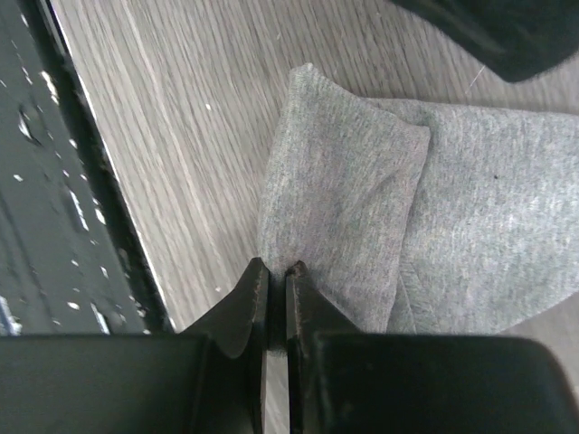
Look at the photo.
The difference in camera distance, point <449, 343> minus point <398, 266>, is -11.9 cm.
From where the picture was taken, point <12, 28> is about 15.6 cm away.
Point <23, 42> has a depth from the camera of 15.7 cm.
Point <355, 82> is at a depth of 15.6 cm.
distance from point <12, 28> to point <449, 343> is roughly 19.6 cm
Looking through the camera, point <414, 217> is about 15.4 cm away.
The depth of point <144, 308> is 16.9 cm.
